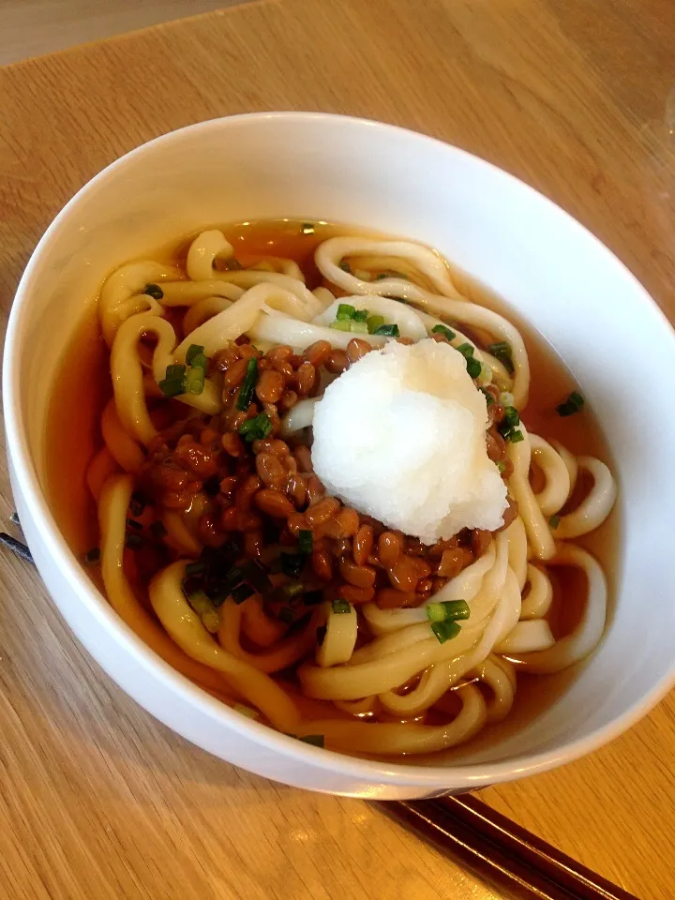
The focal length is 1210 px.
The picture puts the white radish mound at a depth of 28cm.
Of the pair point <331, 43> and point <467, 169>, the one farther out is point <331, 43>.
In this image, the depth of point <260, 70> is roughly 37cm.
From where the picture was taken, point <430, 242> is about 36cm away.
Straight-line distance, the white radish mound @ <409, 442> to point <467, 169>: 9cm.
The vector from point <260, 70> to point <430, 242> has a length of 8cm.
